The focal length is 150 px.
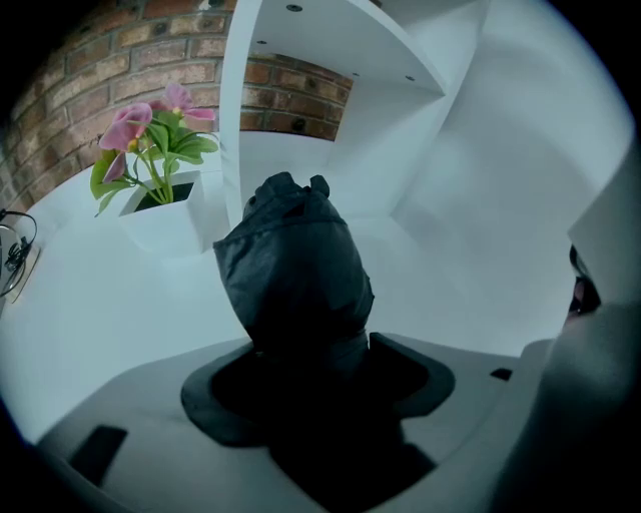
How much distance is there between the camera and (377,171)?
0.941 ft

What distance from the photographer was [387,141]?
9.48 inches

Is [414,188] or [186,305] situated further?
[414,188]

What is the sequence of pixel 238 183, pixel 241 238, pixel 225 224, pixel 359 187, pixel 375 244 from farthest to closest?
pixel 359 187, pixel 375 244, pixel 225 224, pixel 238 183, pixel 241 238

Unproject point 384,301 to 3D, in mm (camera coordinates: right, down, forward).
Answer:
(85, 59, 191)

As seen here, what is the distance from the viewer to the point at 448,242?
0.348 m

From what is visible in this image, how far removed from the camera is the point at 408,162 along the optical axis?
24.0 centimetres

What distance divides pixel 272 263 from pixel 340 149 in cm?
40.6

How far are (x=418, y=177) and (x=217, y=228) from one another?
1.659 feet

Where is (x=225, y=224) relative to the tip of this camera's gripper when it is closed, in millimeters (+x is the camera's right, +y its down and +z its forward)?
(-121, -92, 51)

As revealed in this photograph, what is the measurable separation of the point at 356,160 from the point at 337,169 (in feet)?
0.241

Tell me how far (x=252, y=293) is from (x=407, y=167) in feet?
1.084

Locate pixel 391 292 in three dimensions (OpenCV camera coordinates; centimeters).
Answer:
(10.2, 5.1, 20.5)

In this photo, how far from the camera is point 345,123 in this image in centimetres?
30.2

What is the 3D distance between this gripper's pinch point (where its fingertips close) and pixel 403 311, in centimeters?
13.8

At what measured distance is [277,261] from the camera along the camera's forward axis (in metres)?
0.068

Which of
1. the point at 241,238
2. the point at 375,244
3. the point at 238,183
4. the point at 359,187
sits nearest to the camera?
the point at 241,238

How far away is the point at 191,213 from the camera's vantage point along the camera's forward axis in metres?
0.102

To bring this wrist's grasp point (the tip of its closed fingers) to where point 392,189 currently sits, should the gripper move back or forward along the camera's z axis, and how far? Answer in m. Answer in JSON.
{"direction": "forward", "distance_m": 0.178}

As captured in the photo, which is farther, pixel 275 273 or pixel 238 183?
pixel 238 183

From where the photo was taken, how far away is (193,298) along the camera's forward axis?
109 mm

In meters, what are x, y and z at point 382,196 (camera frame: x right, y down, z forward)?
(0.134, -0.133, 0.306)

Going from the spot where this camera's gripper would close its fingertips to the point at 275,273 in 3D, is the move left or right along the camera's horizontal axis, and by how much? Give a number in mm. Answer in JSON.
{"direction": "left", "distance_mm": 29}

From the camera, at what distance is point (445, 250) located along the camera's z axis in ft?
1.181

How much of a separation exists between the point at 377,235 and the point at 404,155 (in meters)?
0.164

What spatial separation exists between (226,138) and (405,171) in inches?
11.82

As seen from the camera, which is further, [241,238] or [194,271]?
[194,271]
